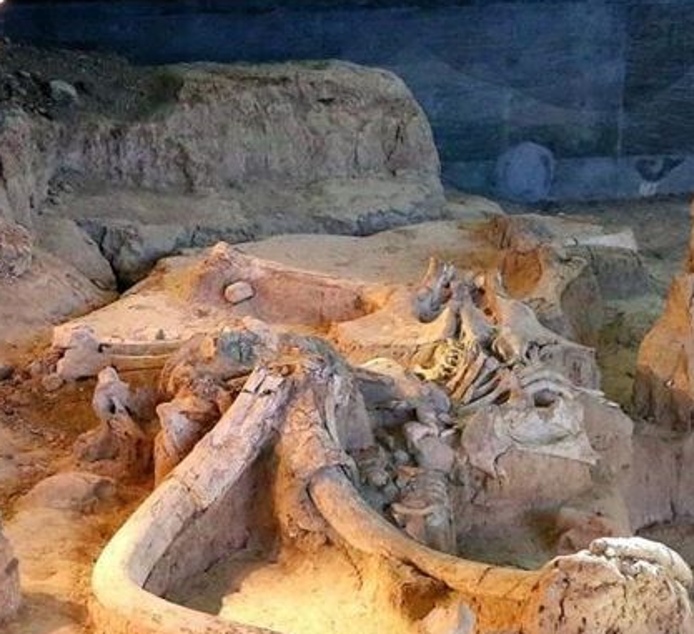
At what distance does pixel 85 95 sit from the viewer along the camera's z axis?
15.3 m

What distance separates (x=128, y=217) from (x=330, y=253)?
5.08 ft

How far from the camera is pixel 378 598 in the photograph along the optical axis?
918cm

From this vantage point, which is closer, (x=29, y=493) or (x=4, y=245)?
(x=29, y=493)

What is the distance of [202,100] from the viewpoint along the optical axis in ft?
50.4

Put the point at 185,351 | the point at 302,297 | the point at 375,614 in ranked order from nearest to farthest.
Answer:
1. the point at 375,614
2. the point at 185,351
3. the point at 302,297

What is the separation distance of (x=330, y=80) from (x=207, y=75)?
93cm

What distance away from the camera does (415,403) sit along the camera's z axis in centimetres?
1079

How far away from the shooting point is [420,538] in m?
9.75

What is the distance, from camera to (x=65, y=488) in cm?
1048

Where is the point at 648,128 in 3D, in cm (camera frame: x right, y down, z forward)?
(258, -161, 1804)

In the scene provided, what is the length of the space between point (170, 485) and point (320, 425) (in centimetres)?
81

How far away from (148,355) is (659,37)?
7.28m

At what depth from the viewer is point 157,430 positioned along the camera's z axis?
35.4ft

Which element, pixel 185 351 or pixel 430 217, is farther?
pixel 430 217

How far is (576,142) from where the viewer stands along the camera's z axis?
17.9 m

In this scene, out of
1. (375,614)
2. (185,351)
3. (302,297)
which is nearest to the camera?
(375,614)

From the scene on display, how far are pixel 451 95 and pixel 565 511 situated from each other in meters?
7.83

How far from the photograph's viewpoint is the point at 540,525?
10.3m

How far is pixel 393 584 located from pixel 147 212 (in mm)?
6130

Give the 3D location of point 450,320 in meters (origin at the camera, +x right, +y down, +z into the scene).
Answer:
(0.59, 0.02, 12.01)

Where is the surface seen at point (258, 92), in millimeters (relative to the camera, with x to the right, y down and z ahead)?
(-647, -1651, 15560)
